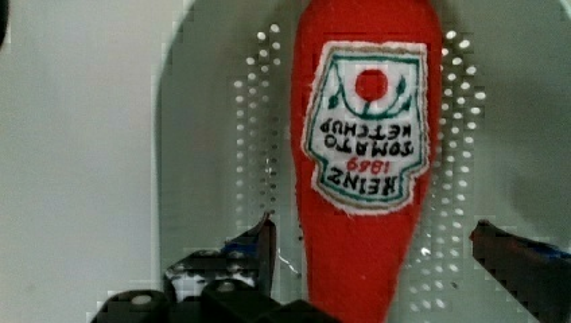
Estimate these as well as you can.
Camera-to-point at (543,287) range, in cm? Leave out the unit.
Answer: 12.6
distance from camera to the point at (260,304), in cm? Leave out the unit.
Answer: 9.5
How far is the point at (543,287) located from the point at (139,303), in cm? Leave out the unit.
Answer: 11.5
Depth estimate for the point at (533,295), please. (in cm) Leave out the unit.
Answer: 13.1
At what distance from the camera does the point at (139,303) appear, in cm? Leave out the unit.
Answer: 9.5
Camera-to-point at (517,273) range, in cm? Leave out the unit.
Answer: 14.0
